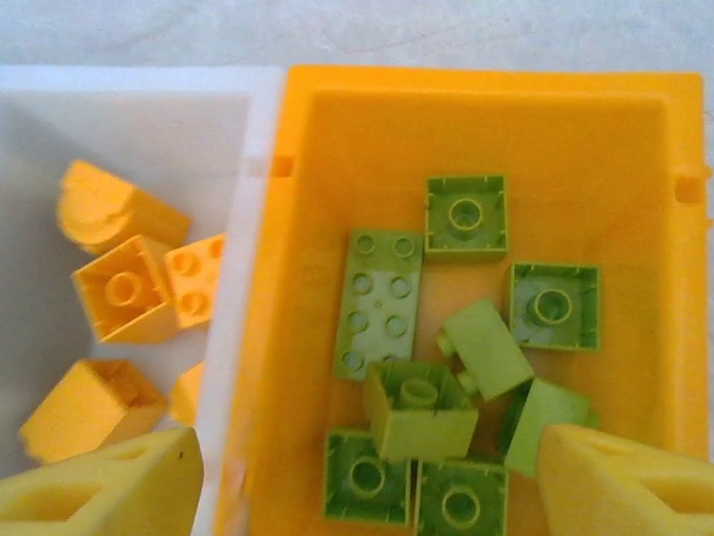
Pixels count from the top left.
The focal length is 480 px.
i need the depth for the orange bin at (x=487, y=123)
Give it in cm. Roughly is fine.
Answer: I'd say 15 centimetres.
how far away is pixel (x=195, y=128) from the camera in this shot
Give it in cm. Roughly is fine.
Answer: Depth: 18 centimetres.
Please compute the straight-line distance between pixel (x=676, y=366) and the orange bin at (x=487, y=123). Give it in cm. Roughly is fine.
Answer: roughly 9 centimetres
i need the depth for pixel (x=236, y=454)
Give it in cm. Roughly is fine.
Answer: Pixel (x=236, y=454) sits about 13 centimetres away.
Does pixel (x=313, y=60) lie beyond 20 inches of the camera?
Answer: No
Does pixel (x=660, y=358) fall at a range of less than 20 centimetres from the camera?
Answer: Yes
